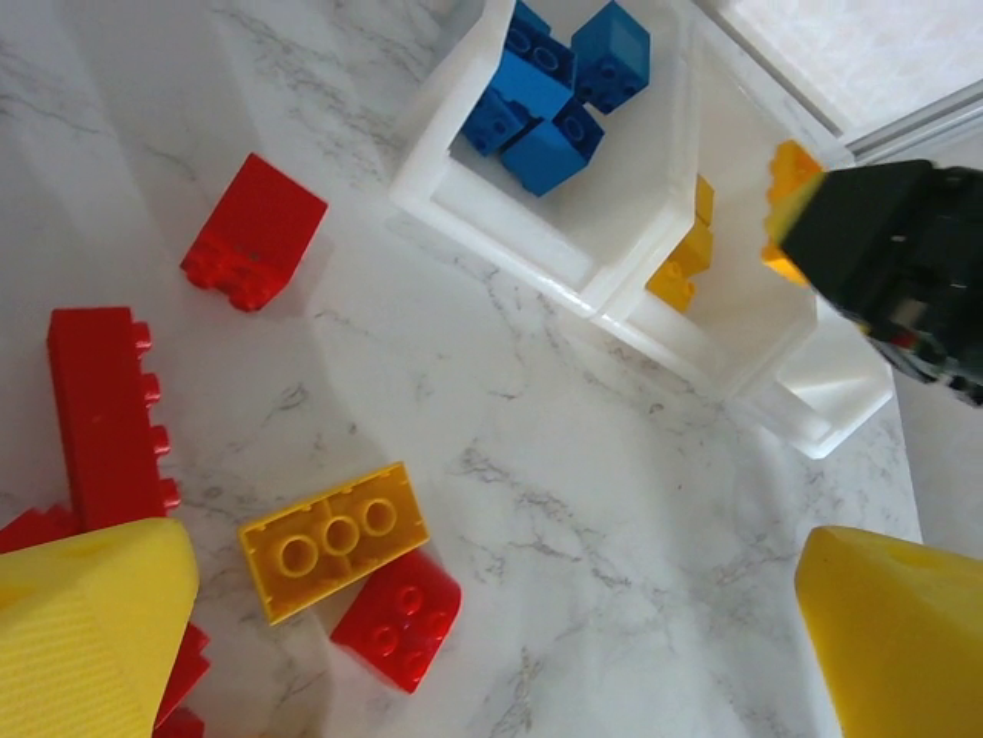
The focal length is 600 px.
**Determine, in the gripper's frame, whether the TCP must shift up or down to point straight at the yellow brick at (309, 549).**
down

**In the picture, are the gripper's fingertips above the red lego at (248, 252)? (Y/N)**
N.

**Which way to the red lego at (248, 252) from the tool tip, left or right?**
left

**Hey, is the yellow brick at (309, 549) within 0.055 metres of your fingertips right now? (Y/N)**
N.

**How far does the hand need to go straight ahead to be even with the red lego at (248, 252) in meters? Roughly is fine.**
0.12

